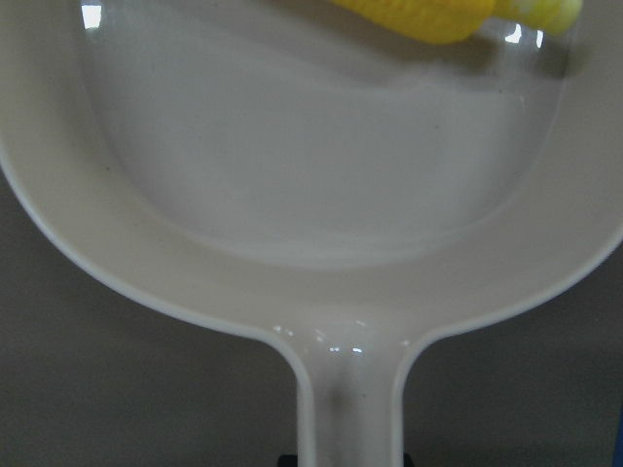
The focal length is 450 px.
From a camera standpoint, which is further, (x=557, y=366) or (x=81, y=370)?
(x=557, y=366)

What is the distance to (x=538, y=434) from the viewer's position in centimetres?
22.2

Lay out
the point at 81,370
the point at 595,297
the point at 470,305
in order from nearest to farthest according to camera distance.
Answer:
the point at 470,305 → the point at 81,370 → the point at 595,297

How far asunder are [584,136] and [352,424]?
0.461 ft

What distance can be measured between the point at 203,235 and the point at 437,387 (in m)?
0.129

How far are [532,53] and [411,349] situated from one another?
0.434 feet

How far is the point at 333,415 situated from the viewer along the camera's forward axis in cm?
15.8

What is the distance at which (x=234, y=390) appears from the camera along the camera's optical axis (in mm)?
204

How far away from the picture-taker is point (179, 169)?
0.185 m

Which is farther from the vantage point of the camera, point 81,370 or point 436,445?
point 436,445

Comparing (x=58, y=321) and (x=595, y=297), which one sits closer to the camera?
(x=58, y=321)

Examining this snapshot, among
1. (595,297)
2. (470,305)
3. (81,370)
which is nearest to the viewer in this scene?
(470,305)

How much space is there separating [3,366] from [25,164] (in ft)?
0.317

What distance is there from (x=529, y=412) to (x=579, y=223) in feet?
0.344

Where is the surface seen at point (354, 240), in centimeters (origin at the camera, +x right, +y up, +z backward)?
(1.8, -0.2, -19.3)

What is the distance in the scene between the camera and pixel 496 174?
0.194 m

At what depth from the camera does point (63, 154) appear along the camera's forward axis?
169 millimetres

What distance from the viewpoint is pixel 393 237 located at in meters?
0.194

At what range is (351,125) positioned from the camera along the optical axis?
18.7 centimetres

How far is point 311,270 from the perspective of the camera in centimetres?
19.1

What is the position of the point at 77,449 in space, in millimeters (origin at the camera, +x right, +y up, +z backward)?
(-105, -96, -202)

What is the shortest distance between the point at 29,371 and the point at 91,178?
3.57 inches

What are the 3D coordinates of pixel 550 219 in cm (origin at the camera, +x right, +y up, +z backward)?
(9.3, 0.7, -17.7)
